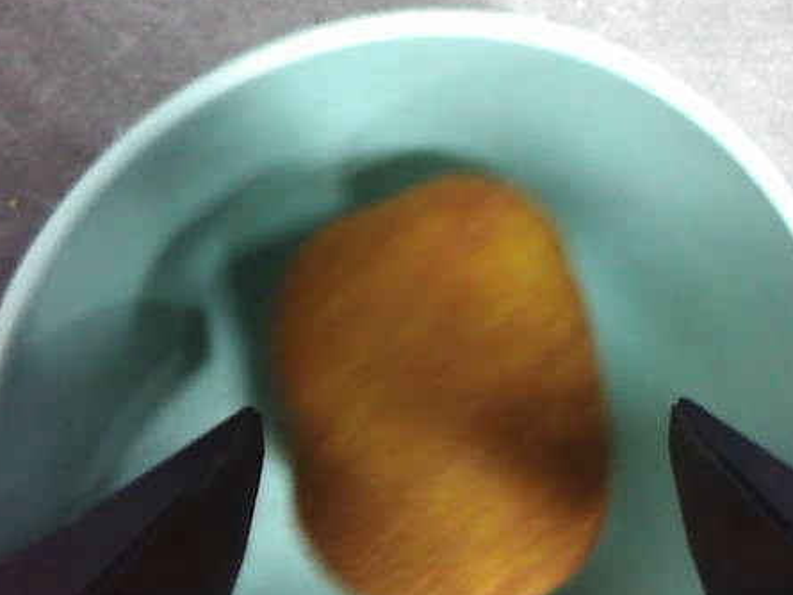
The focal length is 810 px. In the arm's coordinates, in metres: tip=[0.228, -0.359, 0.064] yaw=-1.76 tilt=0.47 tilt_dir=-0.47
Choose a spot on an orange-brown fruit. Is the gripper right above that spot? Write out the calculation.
Orange-brown fruit: at (437, 392)
Spot straight below the gripper: (476, 427)
Error right in the image: about -0.006 m
Error up in the image: about 0.006 m
Image right, in the arm's axes = (cos(yaw), sin(yaw)) = (cos(-1.76), sin(-1.76)) = (-0.188, -0.982)
Image up, in the arm's axes = (-sin(yaw), cos(yaw)) = (0.982, -0.188)
Move = error right * image right + error up * image up = -0.006 * (-0.188, -0.982) + 0.006 * (0.982, -0.188) = (0.007, 0.005) m
Target = tip + move = (0.228, -0.359) + (0.007, 0.005) = (0.235, -0.354) m
Distance to move = sqrt(0.007^2 + 0.005^2) = 0.009 m
Lined up (within 0.02 m)? 0.009 < 0.02, so yes
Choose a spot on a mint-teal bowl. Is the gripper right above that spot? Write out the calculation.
Mint-teal bowl: at (742, 212)
Spot straight below the gripper: (476, 427)
Error right in the image: about 0.040 m
Error up in the image: about 0.032 m
Image right, in the arm's axes = (cos(yaw), sin(yaw)) = (cos(-1.76), sin(-1.76)) = (-0.188, -0.982)
Image up, in the arm's axes = (-sin(yaw), cos(yaw)) = (0.982, -0.188)
Move = error right * image right + error up * image up = 0.040 * (-0.188, -0.982) + 0.032 * (0.982, -0.188) = (0.024, -0.045) m
Target = tip + move = (0.228, -0.359) + (0.024, -0.045) = (0.252, -0.404) m
Distance to move = sqrt(0.024^2 + (-0.045)^2) = 0.051 m
Lined up (within 0.02 m)? 0.051 >= 0.02, so no
